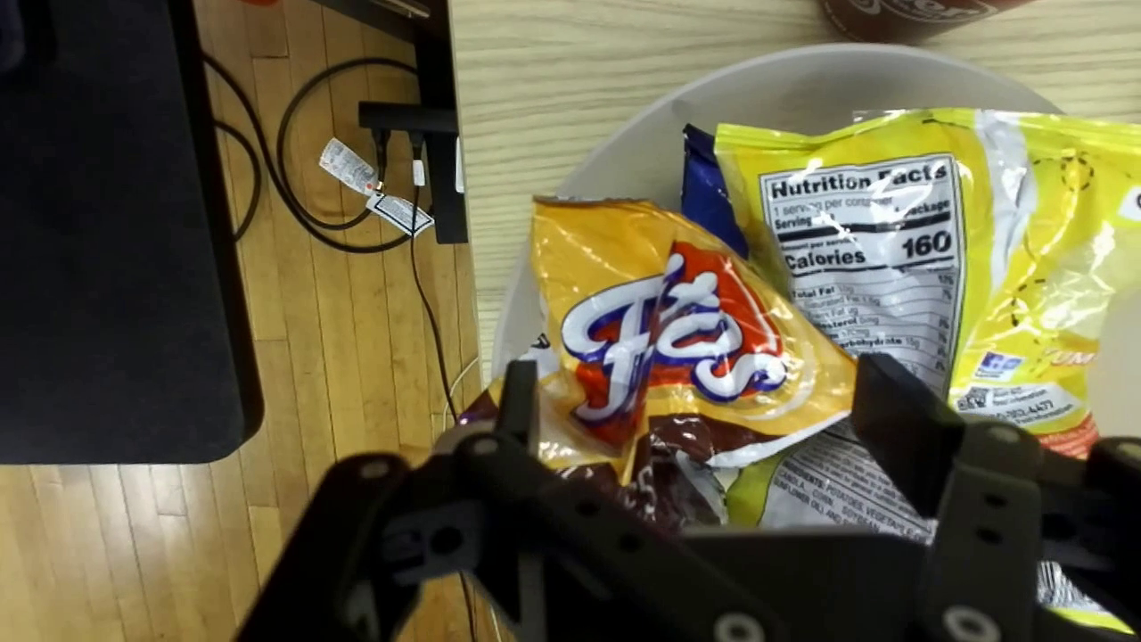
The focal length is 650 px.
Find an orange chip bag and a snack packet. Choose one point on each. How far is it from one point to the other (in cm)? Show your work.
Orange chip bag: at (699, 366), depth: about 17.3 cm
Snack packet: at (940, 221), depth: about 16.5 cm
Difference in the image plane: about 7.0 cm
Depth difference = 17.3 - 16.5 = 0.8 cm
Total distance = sqrt(difference in the image plane^2 + depth difference^2) = sqrt(7.0^2 + 0.8^2) = 7.0 cm
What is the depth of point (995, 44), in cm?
24.8
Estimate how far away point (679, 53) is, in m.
0.259
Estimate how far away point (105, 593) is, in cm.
130.9
